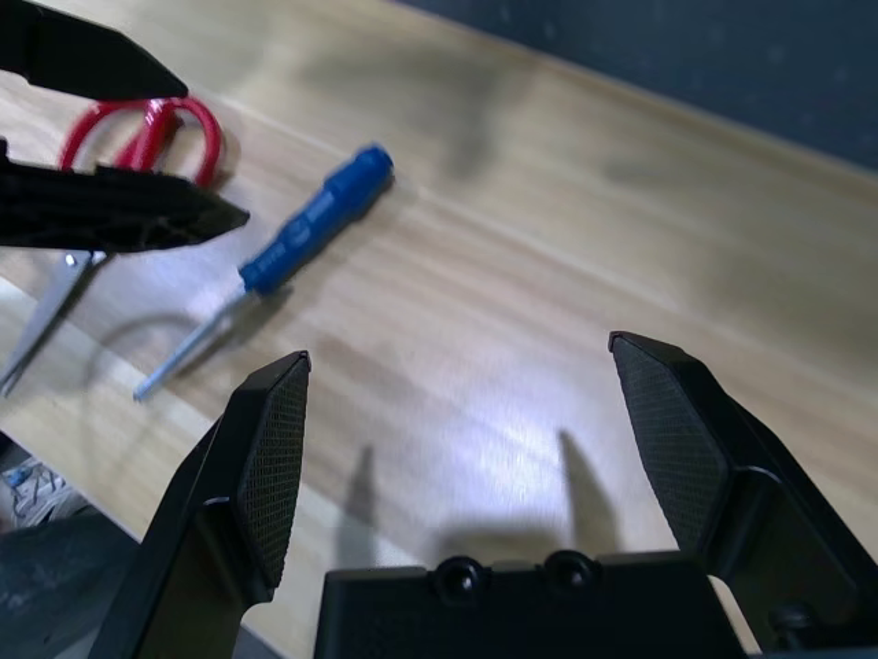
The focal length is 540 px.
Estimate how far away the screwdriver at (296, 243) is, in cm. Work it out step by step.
Real size ≈ 13.7 cm
Opposite edges: (140, 400), (386, 154)
Size in the image = √((386 − 140)² + (400 − 154)²) = 348 px
Distance from the camera = focal length × real size ÷ size in the image = 540 × 13.7 ÷ 348 = 21.3 cm
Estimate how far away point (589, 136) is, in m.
0.23
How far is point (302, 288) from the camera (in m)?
0.22
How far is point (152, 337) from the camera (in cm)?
21.8
